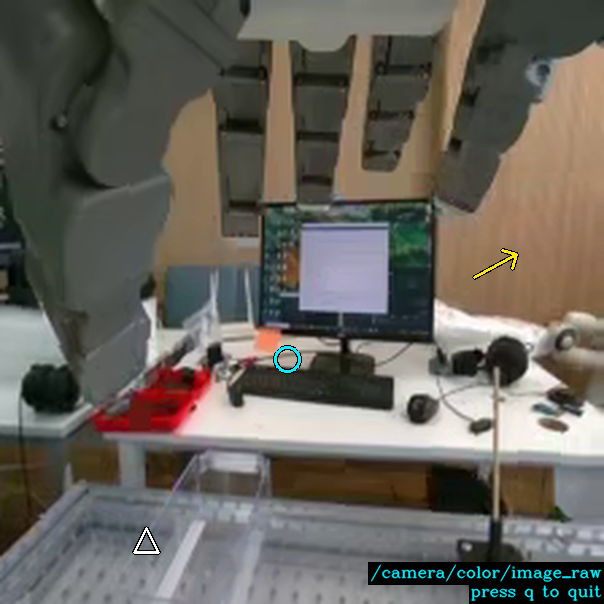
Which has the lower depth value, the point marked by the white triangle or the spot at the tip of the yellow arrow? the point marked by the white triangle
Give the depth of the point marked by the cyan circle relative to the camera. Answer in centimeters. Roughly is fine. 123 centimeters
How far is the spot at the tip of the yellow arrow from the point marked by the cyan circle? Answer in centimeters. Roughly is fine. 202 centimeters
